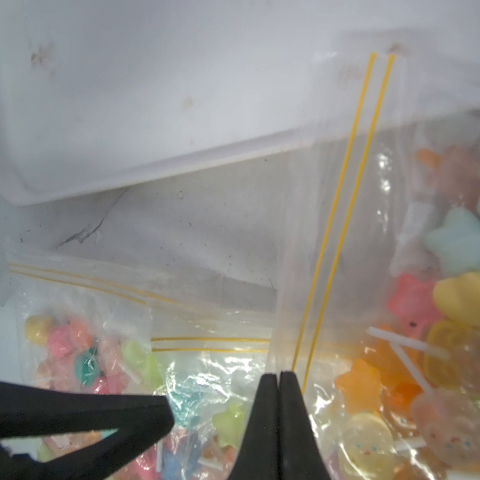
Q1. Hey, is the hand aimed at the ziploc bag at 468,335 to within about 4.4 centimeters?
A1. no

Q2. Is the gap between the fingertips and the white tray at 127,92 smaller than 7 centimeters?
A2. no

